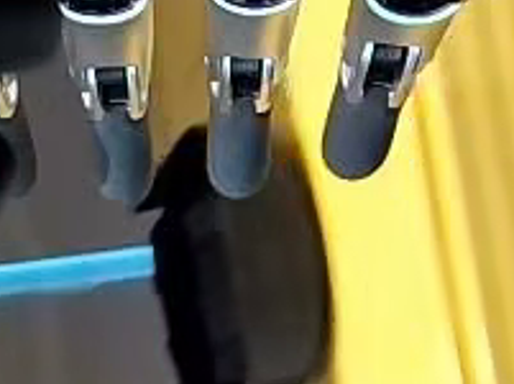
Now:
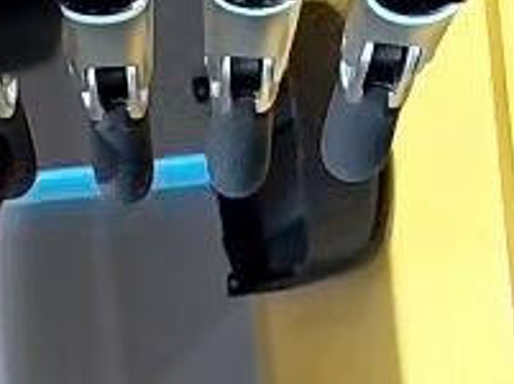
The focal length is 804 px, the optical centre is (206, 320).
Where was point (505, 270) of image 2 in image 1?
out of view
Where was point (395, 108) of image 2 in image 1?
on the gripper
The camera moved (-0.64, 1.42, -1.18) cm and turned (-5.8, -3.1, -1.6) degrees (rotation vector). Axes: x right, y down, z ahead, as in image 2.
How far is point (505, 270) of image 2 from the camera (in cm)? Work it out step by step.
Same point in image 1: out of view, so can't triangulate
Depth ≈ 21.5 cm
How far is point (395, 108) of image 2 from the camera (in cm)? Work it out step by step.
Same point in image 1: it moves with the camera, so can't triangulate
Depth ≈ 15.6 cm
